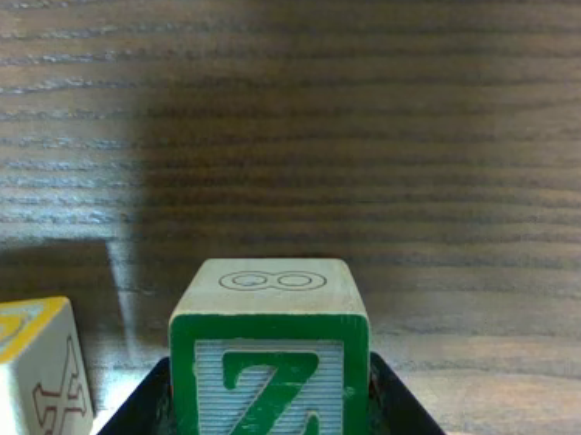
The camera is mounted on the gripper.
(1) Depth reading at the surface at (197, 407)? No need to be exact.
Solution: 8 centimeters
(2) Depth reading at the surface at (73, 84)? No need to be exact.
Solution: 9 centimeters
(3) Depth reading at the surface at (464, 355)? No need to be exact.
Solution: 11 centimeters
